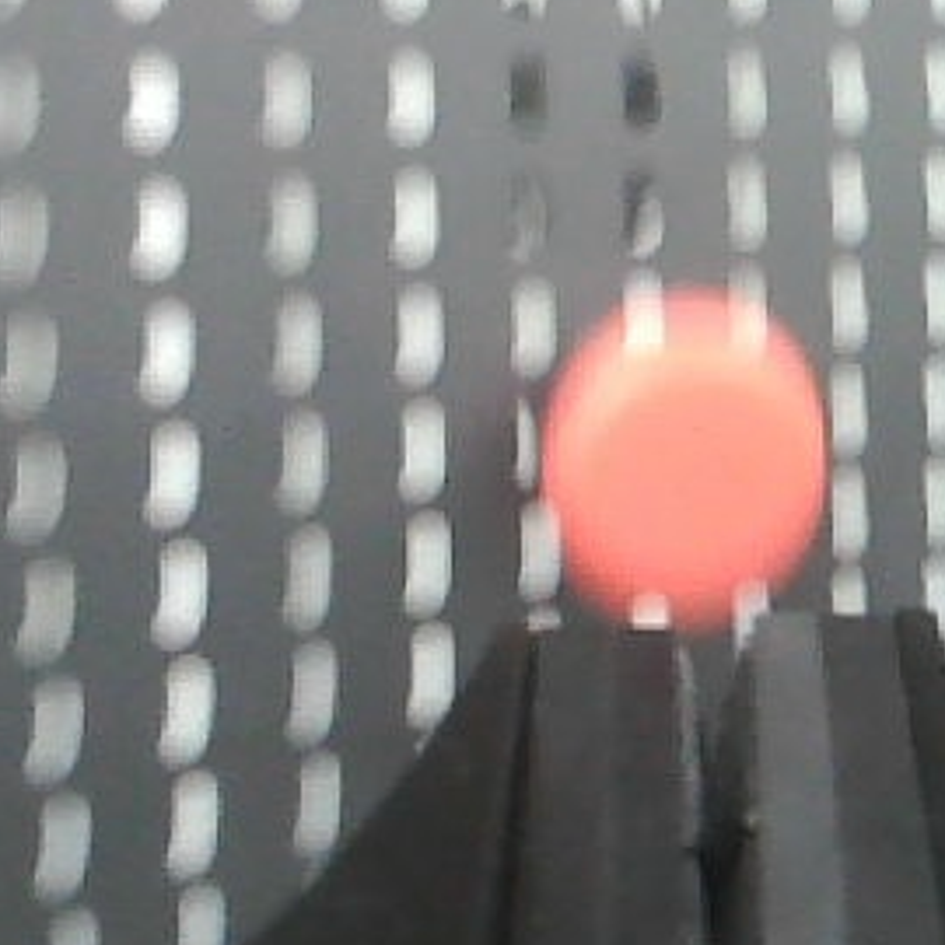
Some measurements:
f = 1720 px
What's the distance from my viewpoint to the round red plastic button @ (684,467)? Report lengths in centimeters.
23 centimeters.
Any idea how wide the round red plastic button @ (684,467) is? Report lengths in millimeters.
38 millimeters.
